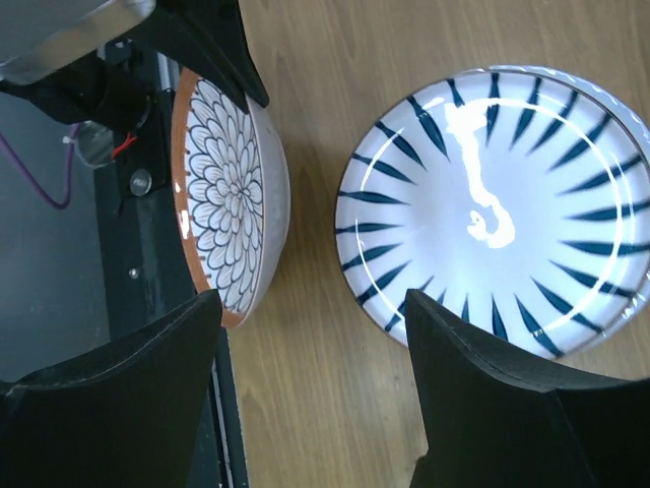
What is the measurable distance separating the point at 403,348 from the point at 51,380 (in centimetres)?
29.0

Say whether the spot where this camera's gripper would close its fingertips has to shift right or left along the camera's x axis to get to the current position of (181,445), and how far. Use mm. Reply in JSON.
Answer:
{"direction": "left", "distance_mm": 34}

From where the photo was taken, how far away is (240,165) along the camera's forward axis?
1.027 ft

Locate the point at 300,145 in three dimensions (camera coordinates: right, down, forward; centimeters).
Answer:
(-2.6, -9.5, 37.8)

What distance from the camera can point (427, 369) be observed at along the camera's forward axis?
0.114 metres

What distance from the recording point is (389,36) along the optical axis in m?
0.352

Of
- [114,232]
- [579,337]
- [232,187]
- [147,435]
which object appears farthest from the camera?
[114,232]

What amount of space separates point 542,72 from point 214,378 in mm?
383

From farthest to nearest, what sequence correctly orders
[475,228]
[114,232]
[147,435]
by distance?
[114,232]
[475,228]
[147,435]

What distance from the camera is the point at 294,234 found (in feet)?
1.229

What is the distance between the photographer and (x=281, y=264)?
377 millimetres

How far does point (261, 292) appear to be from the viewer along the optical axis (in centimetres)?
25.7

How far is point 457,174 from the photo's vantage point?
0.284 metres

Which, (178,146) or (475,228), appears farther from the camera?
(178,146)

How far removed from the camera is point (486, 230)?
0.277 m

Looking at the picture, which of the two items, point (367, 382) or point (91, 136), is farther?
point (91, 136)

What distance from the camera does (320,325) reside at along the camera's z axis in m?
0.359

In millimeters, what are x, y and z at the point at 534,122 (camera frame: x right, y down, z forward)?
(139, -83, 266)

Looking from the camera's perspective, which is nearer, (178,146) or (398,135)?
(398,135)

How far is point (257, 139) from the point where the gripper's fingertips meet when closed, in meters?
0.114

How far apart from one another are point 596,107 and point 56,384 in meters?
0.303

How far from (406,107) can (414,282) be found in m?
0.128

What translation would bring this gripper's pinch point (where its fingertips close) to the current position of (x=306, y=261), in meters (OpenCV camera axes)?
(-0.014, -0.005, 0.219)

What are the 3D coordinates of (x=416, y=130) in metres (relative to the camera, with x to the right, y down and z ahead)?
(0.066, -0.085, 0.293)

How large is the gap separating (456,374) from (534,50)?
12.38 inches

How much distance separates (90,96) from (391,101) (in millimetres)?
284

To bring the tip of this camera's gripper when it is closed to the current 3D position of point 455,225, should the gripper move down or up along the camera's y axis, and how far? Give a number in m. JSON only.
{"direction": "up", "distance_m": 0.035}
